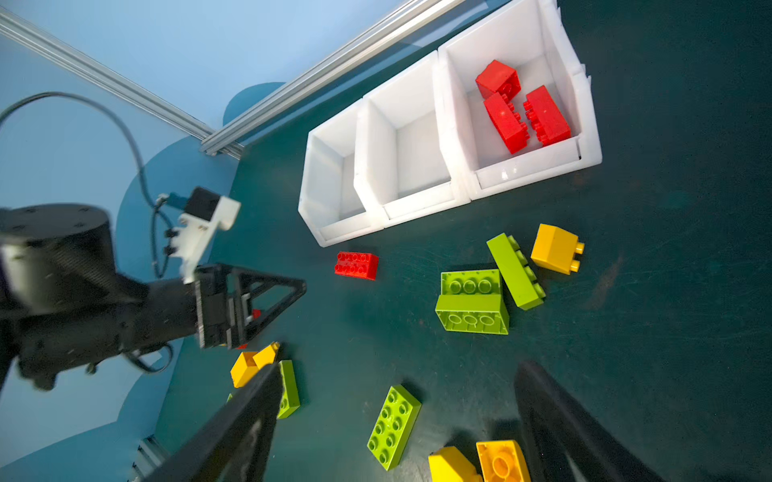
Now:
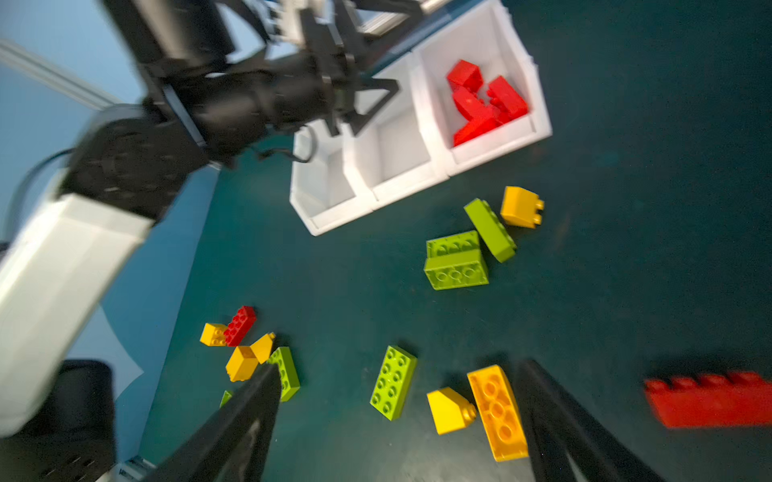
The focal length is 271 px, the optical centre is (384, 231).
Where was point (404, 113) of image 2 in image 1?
[426, 117]
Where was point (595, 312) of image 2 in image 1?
[641, 395]
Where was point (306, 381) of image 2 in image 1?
[306, 400]
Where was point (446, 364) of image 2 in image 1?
[452, 418]
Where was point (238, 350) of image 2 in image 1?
[243, 355]
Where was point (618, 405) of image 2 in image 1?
out of view
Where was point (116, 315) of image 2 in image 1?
hidden
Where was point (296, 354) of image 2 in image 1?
[298, 370]
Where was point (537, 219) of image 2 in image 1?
[574, 267]
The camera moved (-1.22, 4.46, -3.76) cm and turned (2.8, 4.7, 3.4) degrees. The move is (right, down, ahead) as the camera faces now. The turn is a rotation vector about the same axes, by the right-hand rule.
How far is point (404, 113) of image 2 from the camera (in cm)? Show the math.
Same point in image 1: (426, 117)
Lens distortion: small, but non-square pixels can throw off triangulation
Estimated depth ~ 46.2 cm
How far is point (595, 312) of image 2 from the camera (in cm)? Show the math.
Same point in image 1: (641, 395)
Lens distortion: small, but non-square pixels can throw off triangulation
Estimated depth ~ 25.1 cm
